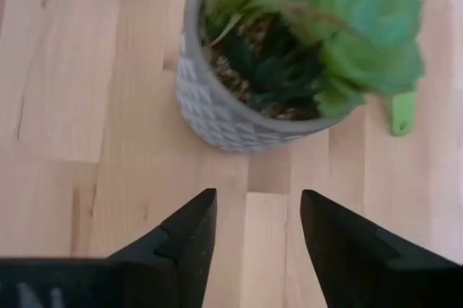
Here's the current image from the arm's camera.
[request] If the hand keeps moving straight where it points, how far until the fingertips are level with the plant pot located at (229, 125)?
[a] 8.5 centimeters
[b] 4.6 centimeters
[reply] a
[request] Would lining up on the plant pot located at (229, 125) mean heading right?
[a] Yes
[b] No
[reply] b
